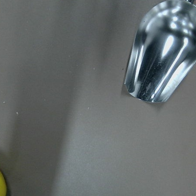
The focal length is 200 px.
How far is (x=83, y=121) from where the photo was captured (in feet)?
1.071

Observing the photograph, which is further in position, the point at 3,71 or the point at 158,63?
the point at 3,71

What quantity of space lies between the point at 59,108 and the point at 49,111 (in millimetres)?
17

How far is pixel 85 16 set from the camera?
314mm

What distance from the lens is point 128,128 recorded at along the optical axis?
12.82 inches

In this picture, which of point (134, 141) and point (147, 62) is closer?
point (147, 62)

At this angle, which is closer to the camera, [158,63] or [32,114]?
[158,63]

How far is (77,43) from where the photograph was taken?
12.50 inches

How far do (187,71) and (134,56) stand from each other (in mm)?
78

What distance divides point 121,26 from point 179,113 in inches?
6.63

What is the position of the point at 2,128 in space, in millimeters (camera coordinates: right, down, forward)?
(-153, 49, 329)

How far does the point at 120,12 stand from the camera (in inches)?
12.30

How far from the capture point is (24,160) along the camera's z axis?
0.331m

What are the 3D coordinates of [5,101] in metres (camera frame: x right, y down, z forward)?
(-0.148, 0.007, 0.326)

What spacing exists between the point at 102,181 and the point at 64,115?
0.417 feet

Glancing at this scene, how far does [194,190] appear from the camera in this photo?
0.331 m

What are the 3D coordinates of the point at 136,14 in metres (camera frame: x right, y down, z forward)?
(0.061, -0.130, 0.312)

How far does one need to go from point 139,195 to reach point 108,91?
0.183 meters

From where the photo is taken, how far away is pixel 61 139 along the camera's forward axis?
0.329m

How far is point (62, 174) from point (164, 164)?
6.73 inches

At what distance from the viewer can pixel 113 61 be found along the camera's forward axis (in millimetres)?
319
